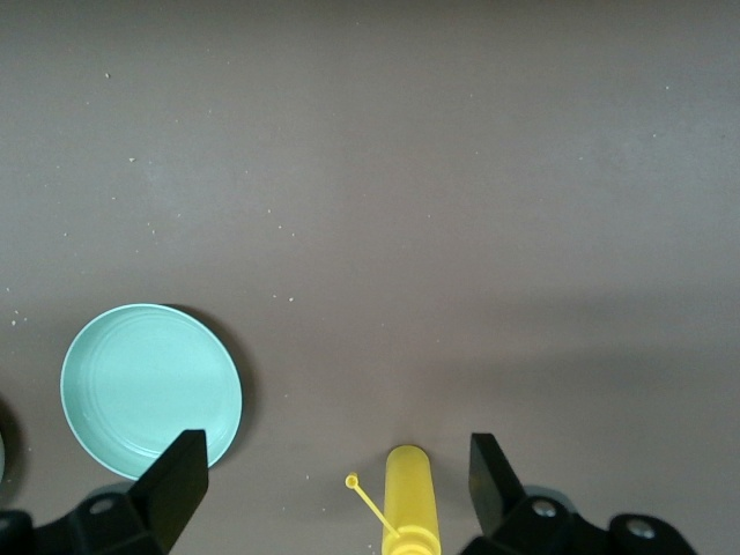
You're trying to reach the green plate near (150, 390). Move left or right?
Left.
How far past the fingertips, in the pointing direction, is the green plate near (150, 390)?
12.8 inches.
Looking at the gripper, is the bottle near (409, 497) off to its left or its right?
Right.
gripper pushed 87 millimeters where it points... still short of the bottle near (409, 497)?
Yes.
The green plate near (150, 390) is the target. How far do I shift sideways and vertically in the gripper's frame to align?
Left 9.2 inches and down 4.0 inches.
